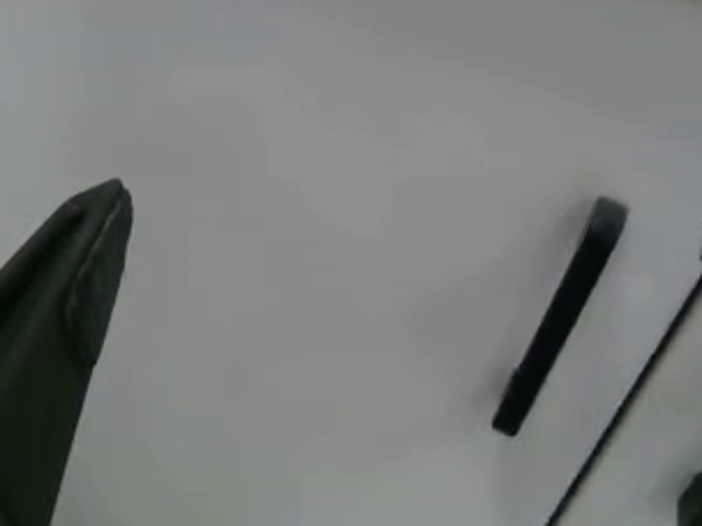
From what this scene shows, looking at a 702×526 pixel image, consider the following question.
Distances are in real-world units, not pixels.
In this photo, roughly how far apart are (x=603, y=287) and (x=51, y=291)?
0.745 feet

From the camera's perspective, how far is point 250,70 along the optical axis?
31.1 cm

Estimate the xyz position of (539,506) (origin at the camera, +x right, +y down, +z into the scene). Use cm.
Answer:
(8.1, 10.4, 32.6)

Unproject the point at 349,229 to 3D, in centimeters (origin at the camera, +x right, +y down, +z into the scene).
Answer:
(0.0, -1.4, 31.8)

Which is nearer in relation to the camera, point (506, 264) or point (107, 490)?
point (506, 264)

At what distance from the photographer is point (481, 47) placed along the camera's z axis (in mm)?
272

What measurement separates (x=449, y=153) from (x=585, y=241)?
63mm

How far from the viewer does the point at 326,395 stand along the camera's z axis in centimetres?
35.3

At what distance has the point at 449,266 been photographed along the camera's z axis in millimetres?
305

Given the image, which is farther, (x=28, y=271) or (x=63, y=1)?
(x=63, y=1)

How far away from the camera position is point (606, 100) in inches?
10.29

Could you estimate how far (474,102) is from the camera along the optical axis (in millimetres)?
280

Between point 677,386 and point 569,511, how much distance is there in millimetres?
77

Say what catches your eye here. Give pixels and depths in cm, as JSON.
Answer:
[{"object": "closed cabinet door", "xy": [282, 155], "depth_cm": 31.9}]

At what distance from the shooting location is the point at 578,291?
26.9 centimetres

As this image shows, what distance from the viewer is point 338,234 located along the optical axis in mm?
321

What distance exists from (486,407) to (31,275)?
0.25 metres
